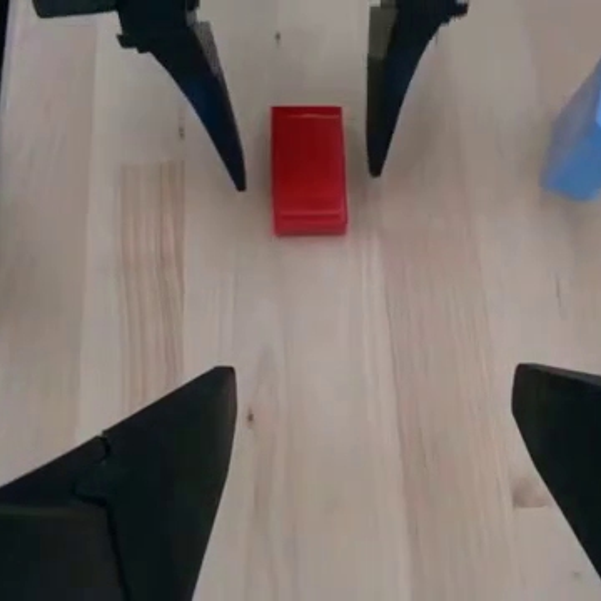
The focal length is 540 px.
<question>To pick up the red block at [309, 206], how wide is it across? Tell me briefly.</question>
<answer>3.4 centimeters or so.</answer>
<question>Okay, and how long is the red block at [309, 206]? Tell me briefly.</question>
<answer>It's about 6.2 centimeters long.</answer>
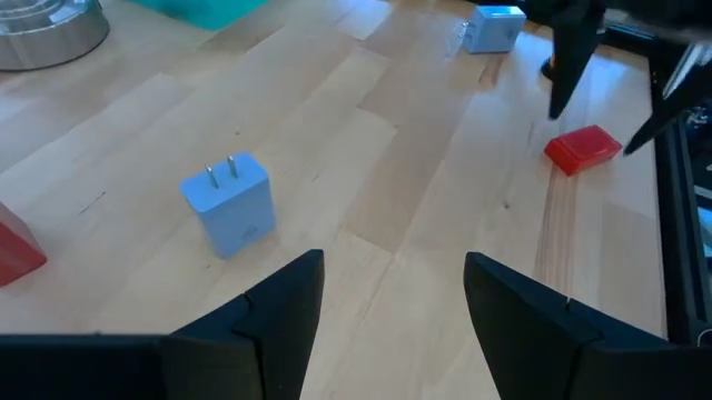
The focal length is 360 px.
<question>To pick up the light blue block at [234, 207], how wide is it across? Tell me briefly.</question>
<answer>4.3 centimeters or so.</answer>
